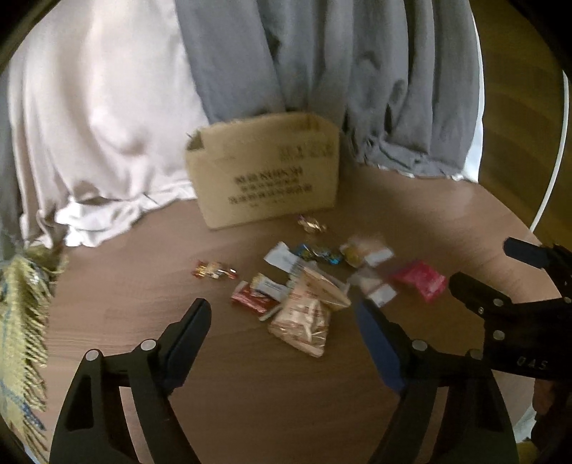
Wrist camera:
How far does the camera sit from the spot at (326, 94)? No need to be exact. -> Estimated at 346 millimeters.
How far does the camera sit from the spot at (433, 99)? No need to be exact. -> Estimated at 372 millimeters.
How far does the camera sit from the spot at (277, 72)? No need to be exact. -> Estimated at 322 millimeters.
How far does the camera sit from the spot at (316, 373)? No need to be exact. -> Estimated at 188 millimeters.
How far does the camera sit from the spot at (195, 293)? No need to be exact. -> Estimated at 272 millimeters.
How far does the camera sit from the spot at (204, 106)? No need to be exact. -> Estimated at 371 millimeters.
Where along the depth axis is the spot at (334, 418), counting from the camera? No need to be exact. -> The camera is 151 millimeters from the spot at (334, 418).
